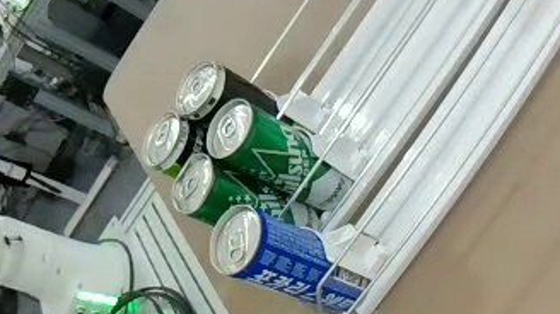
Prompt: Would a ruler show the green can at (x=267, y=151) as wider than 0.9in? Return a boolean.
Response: true

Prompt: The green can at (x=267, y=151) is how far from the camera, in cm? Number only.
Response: 48

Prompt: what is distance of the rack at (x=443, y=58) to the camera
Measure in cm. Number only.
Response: 52

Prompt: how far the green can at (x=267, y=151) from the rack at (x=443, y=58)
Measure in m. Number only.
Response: 0.19

